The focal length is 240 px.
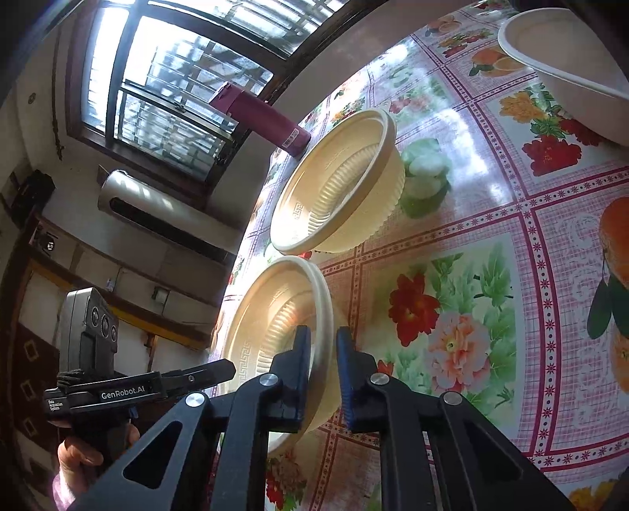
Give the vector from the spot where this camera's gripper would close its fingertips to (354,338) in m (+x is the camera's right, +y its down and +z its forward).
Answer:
(0.022, 0.009, 0.026)

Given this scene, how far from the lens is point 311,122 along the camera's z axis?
0.483m

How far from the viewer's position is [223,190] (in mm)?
1715

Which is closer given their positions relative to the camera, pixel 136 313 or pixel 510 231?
pixel 510 231

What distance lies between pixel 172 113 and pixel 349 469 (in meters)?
1.914

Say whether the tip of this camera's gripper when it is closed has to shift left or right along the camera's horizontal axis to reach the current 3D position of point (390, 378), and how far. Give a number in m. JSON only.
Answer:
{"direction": "right", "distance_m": 0.024}

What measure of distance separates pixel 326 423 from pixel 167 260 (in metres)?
2.109

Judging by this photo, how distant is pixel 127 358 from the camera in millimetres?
1465

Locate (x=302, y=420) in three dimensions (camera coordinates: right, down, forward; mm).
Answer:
(-6, 48, 66)

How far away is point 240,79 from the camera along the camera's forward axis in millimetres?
1029

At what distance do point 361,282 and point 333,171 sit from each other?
13.1 cm

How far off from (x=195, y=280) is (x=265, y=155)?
123.8 centimetres

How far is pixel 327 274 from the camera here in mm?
207

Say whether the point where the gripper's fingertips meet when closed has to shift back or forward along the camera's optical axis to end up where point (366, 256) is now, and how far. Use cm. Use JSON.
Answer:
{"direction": "forward", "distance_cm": 4.8}

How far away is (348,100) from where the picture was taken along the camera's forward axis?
0.367 meters

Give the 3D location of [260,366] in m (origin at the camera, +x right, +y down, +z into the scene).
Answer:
(-0.055, 0.089, 0.205)

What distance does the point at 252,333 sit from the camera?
21.2 cm

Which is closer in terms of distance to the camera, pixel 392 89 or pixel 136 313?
pixel 392 89

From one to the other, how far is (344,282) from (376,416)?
0.127 meters

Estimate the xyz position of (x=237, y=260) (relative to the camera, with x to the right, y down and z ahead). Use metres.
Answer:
(-0.156, -0.017, 0.439)

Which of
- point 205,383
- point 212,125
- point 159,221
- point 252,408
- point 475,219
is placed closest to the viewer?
point 252,408

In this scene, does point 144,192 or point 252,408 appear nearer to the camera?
point 252,408

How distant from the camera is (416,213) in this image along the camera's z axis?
15.2 cm

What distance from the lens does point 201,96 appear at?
1122mm

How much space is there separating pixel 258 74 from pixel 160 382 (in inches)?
58.61

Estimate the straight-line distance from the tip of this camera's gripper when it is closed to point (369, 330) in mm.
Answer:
35

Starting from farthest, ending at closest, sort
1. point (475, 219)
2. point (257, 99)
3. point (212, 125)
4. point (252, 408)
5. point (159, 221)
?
point (159, 221), point (212, 125), point (257, 99), point (475, 219), point (252, 408)
